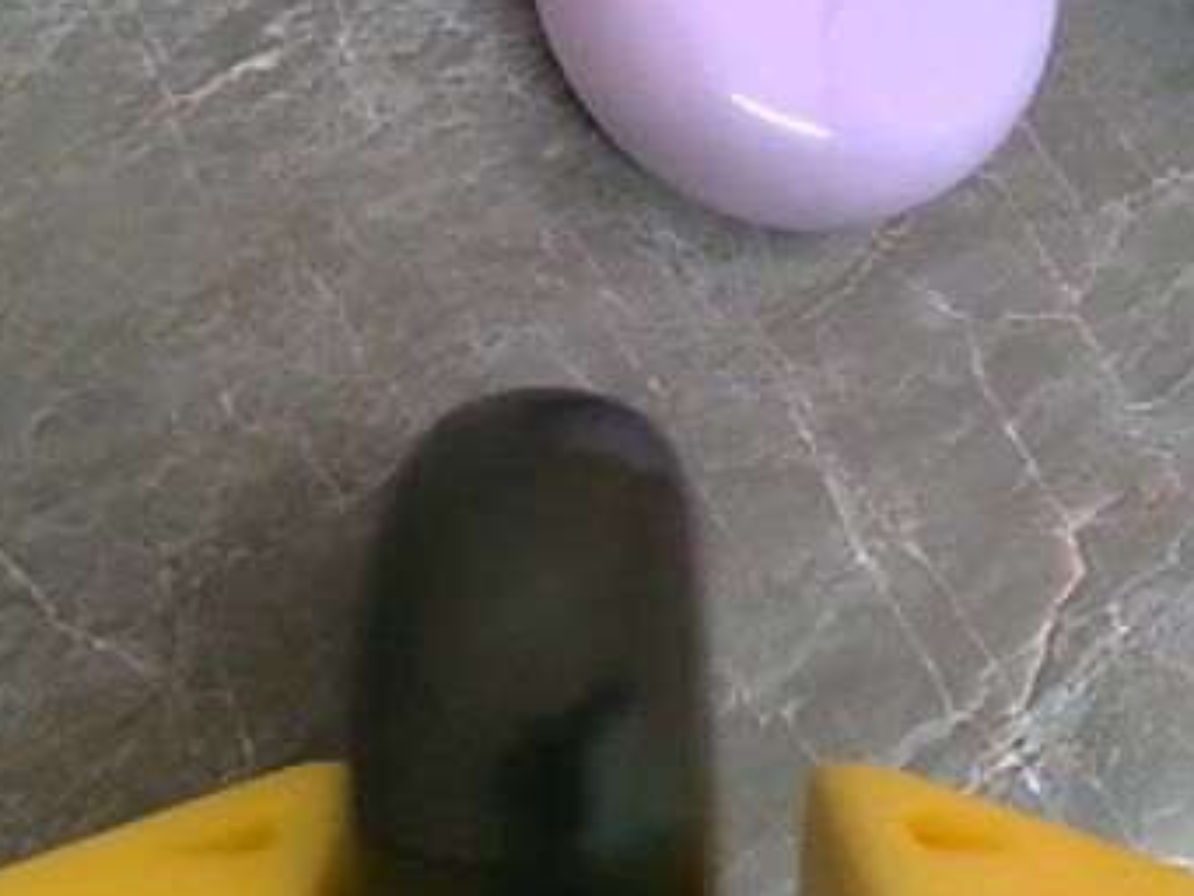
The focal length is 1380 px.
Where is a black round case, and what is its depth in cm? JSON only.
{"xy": [530, 775], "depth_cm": 6.7}
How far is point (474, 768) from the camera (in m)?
0.067
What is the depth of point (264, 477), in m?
0.108
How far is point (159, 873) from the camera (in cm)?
7.0
